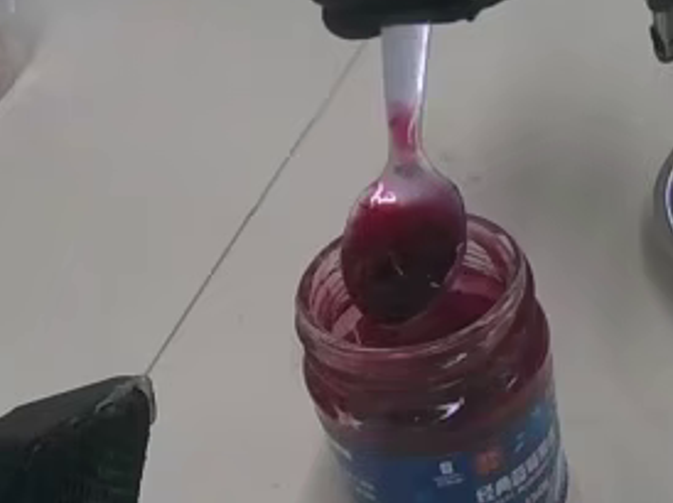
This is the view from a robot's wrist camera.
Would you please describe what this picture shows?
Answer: A spoon coated in dark red, jam-like food is held over an open glass jar with a blue label on a pale surface, with dark gripper parts at the edges.
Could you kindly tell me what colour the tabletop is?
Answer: Pale grey or off-white.
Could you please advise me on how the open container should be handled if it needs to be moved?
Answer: Keep it upright to avoid spills.
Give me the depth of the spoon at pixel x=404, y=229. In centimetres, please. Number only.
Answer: 21.3
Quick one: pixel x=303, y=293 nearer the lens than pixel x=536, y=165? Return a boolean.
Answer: True
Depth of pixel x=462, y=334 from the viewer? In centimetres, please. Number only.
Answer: 20.5
